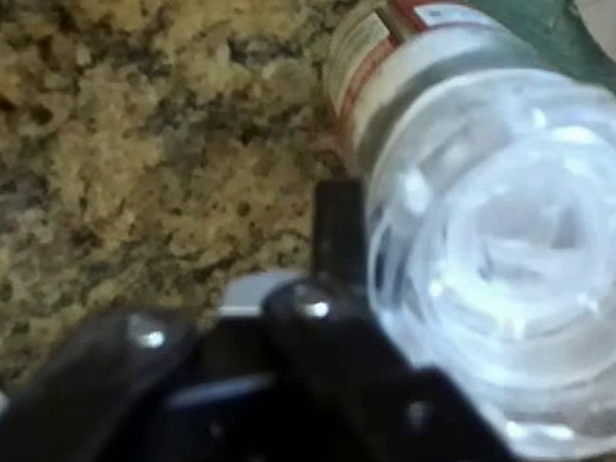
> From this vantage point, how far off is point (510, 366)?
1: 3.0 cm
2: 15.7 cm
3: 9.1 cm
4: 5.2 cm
2
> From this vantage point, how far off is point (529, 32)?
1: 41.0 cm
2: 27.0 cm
2
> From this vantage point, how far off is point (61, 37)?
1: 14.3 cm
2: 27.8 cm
2
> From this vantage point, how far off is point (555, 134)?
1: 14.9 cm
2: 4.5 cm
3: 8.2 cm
1
